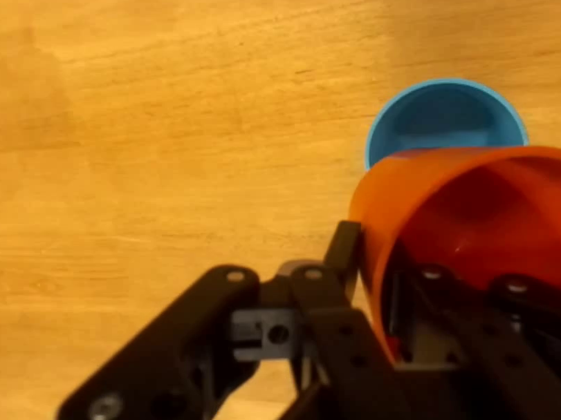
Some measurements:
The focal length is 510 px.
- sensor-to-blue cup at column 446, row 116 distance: 0.292 m
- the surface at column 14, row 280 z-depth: 0.485 m
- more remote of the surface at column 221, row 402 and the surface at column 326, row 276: the surface at column 326, row 276
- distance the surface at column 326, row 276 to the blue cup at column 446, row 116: 0.197 m
